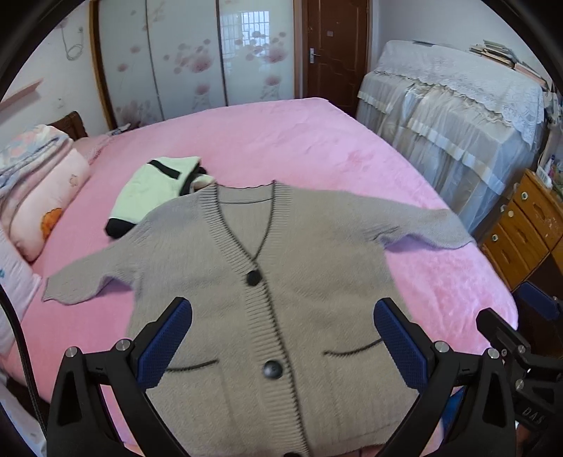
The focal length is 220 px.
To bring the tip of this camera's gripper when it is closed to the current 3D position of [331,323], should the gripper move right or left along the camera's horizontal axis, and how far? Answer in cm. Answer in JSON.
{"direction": "right", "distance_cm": 8.2}

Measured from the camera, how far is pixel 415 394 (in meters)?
0.227

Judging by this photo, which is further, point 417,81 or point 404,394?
point 417,81

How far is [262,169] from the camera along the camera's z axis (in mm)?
647

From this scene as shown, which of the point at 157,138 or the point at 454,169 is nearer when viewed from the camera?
the point at 454,169

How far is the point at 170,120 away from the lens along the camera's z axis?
124.8 centimetres

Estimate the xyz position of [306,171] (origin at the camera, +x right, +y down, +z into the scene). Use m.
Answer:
(0.080, -0.202, 0.628)

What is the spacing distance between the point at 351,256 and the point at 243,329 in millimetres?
240

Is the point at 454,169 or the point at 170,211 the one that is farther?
the point at 454,169

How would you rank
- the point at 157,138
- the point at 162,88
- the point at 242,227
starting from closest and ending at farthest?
the point at 242,227, the point at 157,138, the point at 162,88

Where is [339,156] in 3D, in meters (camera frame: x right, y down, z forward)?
(0.205, -0.285, 0.692)

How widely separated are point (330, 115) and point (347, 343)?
1134mm

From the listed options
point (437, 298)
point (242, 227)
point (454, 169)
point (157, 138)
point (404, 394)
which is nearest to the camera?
point (404, 394)

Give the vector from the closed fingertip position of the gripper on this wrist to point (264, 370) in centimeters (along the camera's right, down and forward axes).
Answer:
(-2.1, 15.0, 13.3)

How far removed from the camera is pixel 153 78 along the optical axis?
142.5cm

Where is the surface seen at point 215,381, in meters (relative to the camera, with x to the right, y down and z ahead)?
(-0.094, 0.207, 0.254)

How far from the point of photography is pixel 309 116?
3.394 ft

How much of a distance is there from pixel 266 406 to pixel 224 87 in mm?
2302

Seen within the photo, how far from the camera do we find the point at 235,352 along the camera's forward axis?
284mm

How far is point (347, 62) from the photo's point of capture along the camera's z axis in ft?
6.602

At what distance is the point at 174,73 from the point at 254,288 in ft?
7.342

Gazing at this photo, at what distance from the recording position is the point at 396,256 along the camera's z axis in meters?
0.403

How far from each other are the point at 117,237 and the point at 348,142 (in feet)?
2.839

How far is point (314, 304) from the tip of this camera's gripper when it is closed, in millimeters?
230

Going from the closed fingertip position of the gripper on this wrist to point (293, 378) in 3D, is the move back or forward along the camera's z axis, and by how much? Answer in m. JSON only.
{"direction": "forward", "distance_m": 0.128}

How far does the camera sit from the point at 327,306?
0.339 m

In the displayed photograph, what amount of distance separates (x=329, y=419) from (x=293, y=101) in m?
1.626
